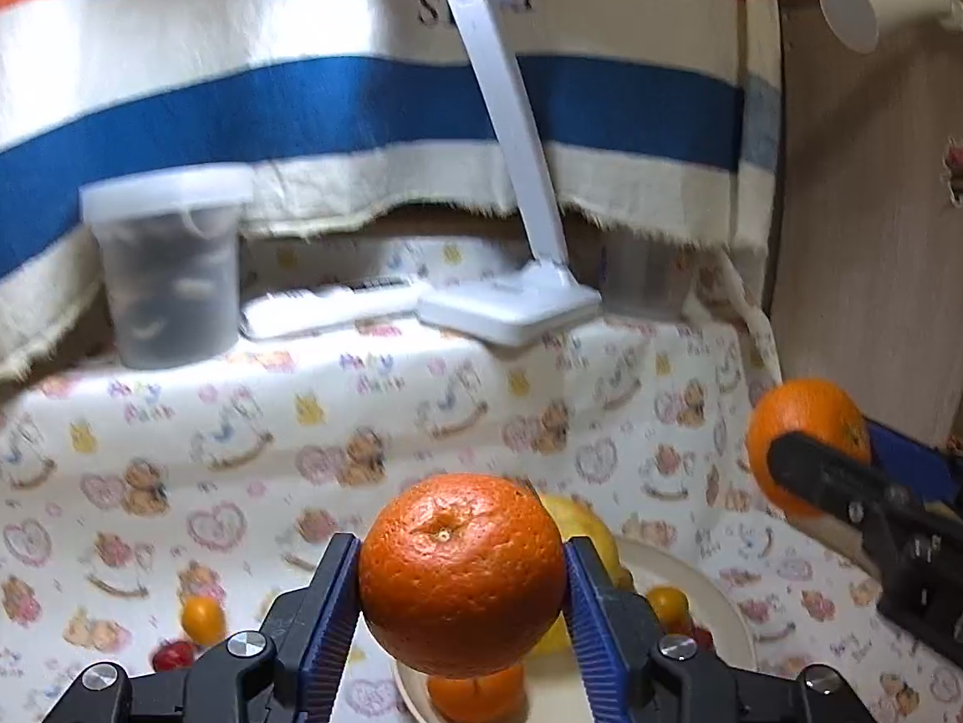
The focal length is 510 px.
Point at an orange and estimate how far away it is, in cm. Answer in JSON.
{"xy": [461, 566], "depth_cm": 10.0}
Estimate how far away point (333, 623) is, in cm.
9.0
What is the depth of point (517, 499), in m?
0.116
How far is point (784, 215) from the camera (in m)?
0.365
